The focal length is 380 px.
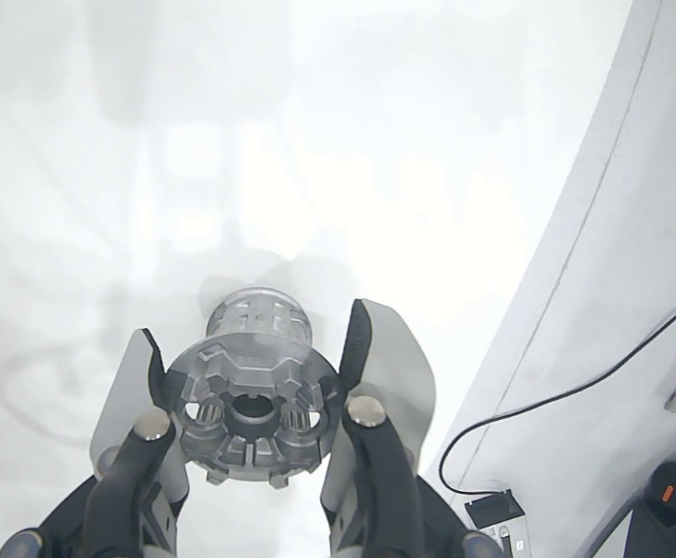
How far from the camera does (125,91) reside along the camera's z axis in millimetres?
124

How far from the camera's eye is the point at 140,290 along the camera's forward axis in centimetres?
14.8

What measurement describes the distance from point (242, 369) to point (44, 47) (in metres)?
0.13

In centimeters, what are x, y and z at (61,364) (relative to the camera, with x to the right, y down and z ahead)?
(-12.9, 4.1, 15.3)

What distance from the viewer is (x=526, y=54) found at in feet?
0.47

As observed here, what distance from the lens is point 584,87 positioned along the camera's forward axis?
15.0 centimetres

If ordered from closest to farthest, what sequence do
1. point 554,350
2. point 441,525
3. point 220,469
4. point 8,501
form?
point 441,525
point 220,469
point 8,501
point 554,350

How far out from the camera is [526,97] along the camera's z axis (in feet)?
0.49

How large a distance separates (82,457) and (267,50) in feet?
0.69

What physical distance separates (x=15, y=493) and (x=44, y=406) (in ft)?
0.24

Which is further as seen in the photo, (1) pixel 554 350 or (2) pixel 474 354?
(1) pixel 554 350

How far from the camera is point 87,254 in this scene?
5.48 inches

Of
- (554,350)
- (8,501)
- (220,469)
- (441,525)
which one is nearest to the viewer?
(441,525)

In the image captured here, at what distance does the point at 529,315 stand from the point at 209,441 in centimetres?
87.7

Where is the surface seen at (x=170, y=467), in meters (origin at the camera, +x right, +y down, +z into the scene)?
(-0.036, 0.042, 0.073)

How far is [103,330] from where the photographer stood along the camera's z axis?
15.1cm

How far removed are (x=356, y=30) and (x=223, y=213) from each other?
0.08 meters

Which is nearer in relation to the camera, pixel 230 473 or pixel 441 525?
pixel 441 525

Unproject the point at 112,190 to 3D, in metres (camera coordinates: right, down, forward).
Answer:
(-0.086, -0.033, 0.133)

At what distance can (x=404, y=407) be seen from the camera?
0.309 feet

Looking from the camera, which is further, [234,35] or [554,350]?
[554,350]

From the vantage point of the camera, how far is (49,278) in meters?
0.14

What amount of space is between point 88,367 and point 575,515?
133.5 cm
